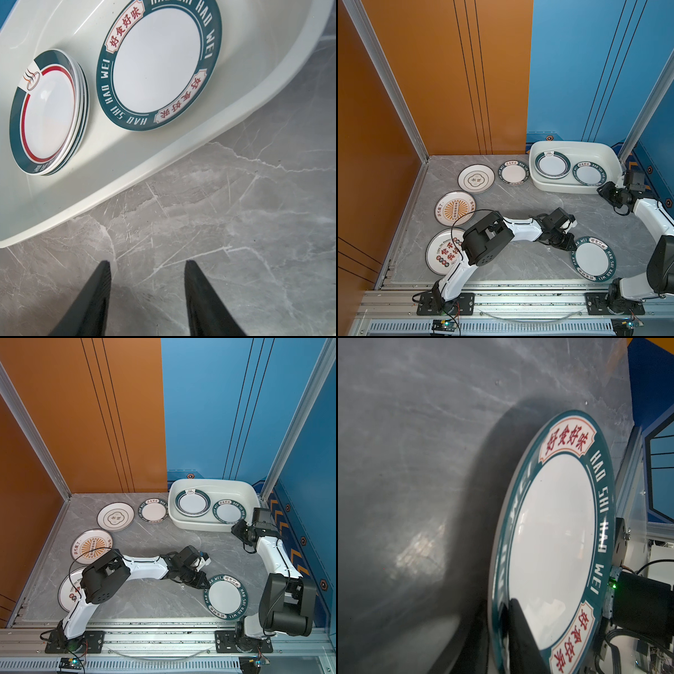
left-right and up-down from the gripper's centerline to the green-lettered plate at <157, 64>: 18 millimeters right, 84 millimeters up.
forward gap from the fingertips along the gripper's pointing direction to the green-lettered plate at <157, 64>: 224 millimeters.
range to the white bin at <88, 197>: 175 millimeters.
the white bin at <88, 197> side relative to gripper (left/right): Left.
